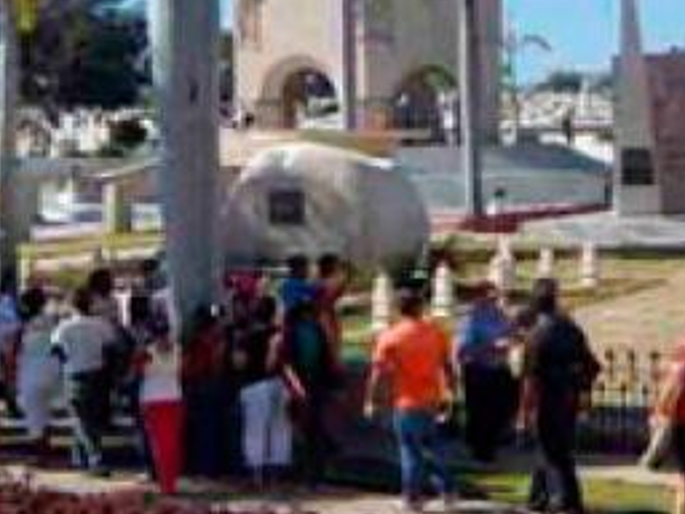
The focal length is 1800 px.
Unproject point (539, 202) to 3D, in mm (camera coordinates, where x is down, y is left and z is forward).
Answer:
(-1679, -6040, 55064)

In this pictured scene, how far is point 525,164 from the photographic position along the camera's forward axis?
5768cm

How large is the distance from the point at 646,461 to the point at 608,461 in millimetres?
1145

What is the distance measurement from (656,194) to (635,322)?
67.6ft

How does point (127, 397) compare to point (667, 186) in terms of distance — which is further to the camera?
point (667, 186)

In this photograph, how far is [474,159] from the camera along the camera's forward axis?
40861mm

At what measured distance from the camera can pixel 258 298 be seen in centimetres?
1472

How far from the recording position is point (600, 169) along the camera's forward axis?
58317 mm

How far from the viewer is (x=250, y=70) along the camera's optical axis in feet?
212

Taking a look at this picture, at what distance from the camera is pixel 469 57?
136ft

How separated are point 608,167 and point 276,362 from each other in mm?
48333

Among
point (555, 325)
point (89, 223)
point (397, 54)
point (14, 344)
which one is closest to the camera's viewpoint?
point (555, 325)

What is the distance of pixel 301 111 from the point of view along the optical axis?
7437cm

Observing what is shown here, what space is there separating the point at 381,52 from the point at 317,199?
3934cm

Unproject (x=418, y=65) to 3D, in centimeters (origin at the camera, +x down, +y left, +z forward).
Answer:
(-688, -274, 6453)

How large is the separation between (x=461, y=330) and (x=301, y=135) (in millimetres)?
35420

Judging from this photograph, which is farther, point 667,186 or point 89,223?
point 89,223

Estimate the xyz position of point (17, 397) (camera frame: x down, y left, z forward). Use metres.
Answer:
(1.11, 2.58, 14.69)

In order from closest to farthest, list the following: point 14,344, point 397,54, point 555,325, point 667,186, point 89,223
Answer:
1. point 555,325
2. point 14,344
3. point 667,186
4. point 89,223
5. point 397,54

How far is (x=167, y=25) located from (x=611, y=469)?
16.6 ft

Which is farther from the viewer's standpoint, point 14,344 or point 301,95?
point 301,95

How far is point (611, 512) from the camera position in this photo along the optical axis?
11597 millimetres

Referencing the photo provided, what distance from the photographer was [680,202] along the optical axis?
42018mm
